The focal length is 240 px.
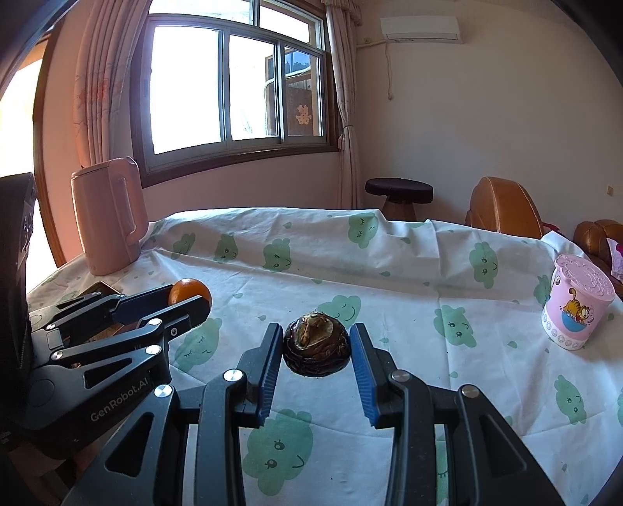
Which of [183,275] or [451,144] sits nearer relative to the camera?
[183,275]

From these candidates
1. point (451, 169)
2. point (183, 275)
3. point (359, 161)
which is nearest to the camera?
point (183, 275)

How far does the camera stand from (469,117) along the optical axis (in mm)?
1509

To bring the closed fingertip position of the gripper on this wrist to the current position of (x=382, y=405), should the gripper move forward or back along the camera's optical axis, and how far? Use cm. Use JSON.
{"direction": "back", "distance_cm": 6.3}

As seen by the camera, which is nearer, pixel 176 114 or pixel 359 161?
pixel 176 114

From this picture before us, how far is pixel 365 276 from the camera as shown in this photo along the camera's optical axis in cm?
29.3

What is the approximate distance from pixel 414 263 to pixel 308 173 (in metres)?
1.801

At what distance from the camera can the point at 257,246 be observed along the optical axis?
0.341m

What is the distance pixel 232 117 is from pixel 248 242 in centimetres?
137.7

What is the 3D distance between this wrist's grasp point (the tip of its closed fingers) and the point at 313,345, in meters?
0.016

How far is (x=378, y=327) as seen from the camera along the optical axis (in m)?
0.226

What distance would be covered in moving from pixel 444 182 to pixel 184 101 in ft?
7.296

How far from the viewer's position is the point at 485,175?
5.496ft

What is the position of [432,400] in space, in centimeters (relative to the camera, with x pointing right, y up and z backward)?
(3.7, -4.2, -6.1)

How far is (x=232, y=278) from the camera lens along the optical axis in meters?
0.311

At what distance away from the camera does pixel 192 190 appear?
1.144m

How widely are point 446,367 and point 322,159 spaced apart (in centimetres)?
210.0

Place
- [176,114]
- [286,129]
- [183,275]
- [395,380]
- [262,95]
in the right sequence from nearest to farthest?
[395,380], [183,275], [176,114], [262,95], [286,129]

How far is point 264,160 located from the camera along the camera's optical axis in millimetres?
1491

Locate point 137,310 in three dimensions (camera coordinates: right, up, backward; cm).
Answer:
(-12.3, -2.9, -13.1)

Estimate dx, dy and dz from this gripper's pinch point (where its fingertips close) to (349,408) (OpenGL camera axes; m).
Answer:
(0.025, -0.066, -0.022)

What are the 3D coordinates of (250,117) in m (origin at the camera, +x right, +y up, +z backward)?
(-0.446, 1.050, -1.385)

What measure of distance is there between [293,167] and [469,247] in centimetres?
168.3

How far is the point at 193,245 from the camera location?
0.376 metres

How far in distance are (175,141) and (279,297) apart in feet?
4.218

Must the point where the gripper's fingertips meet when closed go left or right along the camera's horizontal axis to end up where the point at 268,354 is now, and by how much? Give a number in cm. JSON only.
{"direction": "left", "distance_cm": 2.0}

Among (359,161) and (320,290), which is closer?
(320,290)
